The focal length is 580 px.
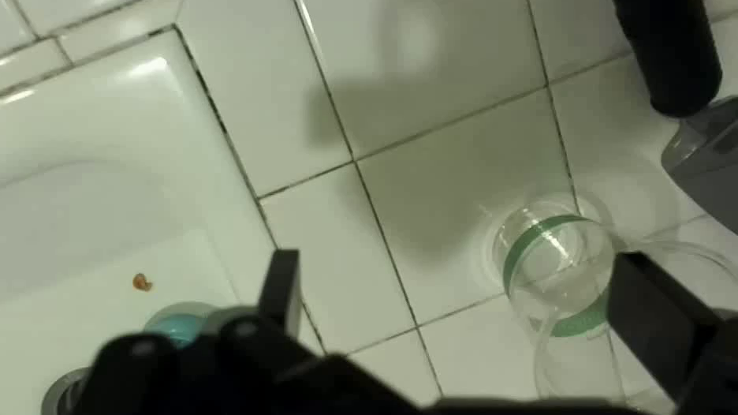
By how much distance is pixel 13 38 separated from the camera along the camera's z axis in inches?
10.53

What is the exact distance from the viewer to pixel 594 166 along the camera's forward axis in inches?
13.49

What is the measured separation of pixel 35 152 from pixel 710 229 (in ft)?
1.285

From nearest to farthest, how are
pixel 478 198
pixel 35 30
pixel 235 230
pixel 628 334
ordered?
pixel 628 334, pixel 35 30, pixel 235 230, pixel 478 198

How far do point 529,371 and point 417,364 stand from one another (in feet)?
0.248

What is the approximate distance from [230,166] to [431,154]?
0.110 m

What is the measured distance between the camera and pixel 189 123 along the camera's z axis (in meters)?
0.292

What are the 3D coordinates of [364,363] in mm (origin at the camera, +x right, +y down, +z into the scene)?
(-3, 98, 362)

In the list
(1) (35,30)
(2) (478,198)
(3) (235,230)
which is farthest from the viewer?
(2) (478,198)

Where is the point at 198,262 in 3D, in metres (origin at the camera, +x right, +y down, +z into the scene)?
(-0.146, 0.047, 0.488)

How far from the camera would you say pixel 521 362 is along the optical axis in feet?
1.246

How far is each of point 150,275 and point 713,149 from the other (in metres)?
0.424

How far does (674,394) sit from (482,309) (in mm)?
228

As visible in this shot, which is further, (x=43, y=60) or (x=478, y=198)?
(x=478, y=198)

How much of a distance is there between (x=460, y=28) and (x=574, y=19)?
0.204 feet

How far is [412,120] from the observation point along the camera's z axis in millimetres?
316

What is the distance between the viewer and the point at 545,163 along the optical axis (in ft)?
1.106

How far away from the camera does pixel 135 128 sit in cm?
28.8

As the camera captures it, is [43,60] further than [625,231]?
No

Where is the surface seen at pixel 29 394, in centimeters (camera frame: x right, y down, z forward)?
(-31.1, 17.2, 52.0)

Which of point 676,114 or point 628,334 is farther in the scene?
point 676,114

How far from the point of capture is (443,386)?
0.377 meters

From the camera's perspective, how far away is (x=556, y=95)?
1.064ft
